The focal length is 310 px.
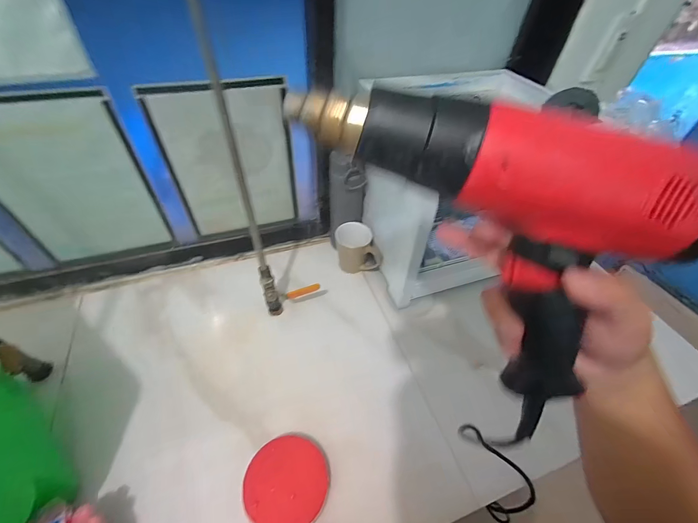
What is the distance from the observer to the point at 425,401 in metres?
0.557

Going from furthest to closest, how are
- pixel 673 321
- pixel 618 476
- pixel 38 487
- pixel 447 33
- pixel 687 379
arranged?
1. pixel 673 321
2. pixel 447 33
3. pixel 687 379
4. pixel 38 487
5. pixel 618 476

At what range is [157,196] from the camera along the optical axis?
601mm

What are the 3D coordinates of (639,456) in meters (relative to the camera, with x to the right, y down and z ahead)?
(0.237, 0.160, 0.254)

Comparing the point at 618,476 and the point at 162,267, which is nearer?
the point at 618,476

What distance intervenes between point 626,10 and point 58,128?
1.053 metres

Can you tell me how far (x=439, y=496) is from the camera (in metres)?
0.467

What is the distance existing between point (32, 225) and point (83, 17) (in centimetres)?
37.5

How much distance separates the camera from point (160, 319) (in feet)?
2.090

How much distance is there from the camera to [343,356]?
0.619 m

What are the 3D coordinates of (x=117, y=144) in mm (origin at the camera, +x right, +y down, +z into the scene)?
(-382, -193, 512)

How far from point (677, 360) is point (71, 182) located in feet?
3.853

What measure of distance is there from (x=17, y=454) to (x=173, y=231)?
412 millimetres

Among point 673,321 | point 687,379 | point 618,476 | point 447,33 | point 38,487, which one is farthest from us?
point 673,321

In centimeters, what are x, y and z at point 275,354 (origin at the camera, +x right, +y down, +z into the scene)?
(-14.3, 18.3, 60.7)

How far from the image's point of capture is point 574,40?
643mm

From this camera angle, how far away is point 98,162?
1.741 ft

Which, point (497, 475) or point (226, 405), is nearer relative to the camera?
point (497, 475)

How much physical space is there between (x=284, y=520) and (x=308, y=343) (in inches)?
11.14

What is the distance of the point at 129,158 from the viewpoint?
1.748ft

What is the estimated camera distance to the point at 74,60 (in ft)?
1.380

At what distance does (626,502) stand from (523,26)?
800 millimetres
